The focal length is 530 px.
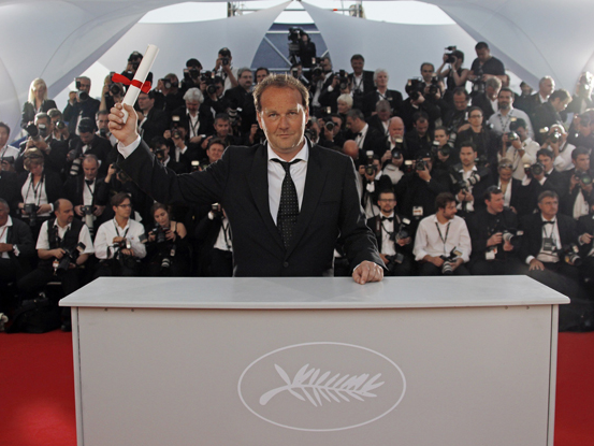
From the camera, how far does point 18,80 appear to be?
769 cm

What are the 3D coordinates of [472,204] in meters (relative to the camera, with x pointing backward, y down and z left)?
(-4.67, -0.16, -1.54)

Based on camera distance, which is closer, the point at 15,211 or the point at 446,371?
the point at 446,371

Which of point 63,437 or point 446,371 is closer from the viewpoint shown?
point 446,371

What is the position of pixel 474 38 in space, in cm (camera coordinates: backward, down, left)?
(-859, -299, -287)

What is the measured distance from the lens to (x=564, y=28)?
738 centimetres

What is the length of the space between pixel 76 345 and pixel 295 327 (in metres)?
0.56

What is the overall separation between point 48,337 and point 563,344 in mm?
3755

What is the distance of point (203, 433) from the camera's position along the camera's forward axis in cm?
135

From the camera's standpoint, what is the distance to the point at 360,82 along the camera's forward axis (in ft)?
20.6

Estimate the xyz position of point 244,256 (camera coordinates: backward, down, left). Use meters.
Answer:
(-1.78, 0.11, 0.18)

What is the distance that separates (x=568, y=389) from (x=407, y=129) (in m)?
3.38

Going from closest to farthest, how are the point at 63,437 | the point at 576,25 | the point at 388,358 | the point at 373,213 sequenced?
1. the point at 388,358
2. the point at 63,437
3. the point at 373,213
4. the point at 576,25

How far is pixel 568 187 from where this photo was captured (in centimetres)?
481

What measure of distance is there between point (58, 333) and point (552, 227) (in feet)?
13.4

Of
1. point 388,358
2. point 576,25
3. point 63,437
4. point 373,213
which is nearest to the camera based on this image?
point 388,358

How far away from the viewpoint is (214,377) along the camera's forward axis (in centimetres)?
135

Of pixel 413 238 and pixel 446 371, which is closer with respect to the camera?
pixel 446 371

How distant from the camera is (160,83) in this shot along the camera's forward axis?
20.5 ft

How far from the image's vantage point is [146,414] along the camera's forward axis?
1.37 metres

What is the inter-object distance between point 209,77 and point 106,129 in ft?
4.59

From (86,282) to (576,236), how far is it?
421 cm

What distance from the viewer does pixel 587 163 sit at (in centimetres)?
476
